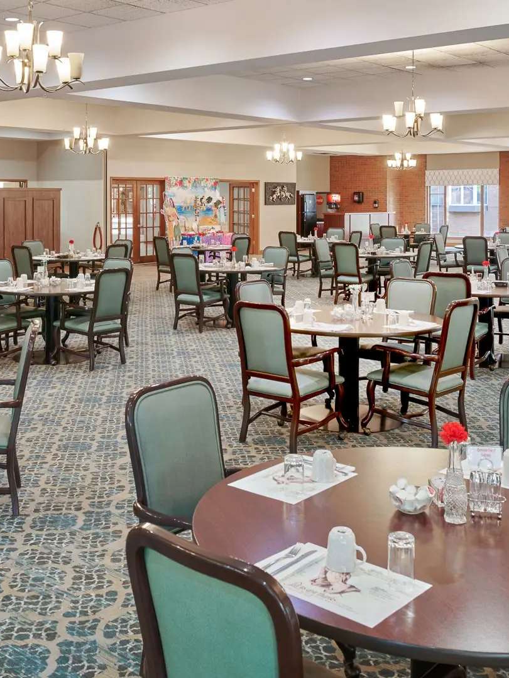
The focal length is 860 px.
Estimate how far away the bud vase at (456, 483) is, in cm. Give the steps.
Edge pixels: (453, 442), (456, 524)
Actual size ≈ 21.7 cm
Size in the image = √((456 − 453)² + (524 − 442)²) = 82 px
Depth = focal length × actual size / size in the image = 860 × 21.7 / 82 = 227.6 cm
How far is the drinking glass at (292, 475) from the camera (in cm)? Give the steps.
Edge pixels: (294, 453), (294, 492)
Actual size ≈ 11.6 cm
Size in the image = 492 − 453 = 39 px
Depth = focal length × actual size / size in the image = 860 × 11.6 / 39 = 255.8 cm
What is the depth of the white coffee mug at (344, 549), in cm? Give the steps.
Edge pixels: (344, 526), (344, 573)
Actual size ≈ 10.7 cm
Size in the image = 573 − 526 = 47 px
Depth = focal length × actual size / size in the image = 860 × 10.7 / 47 = 195.8 cm
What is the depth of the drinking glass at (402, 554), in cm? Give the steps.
Edge pixels: (400, 530), (400, 574)
Actual size ≈ 9.8 cm
Size in the image = 574 − 530 = 44 px
Depth = focal length × actual size / size in the image = 860 × 9.8 / 44 = 191.5 cm
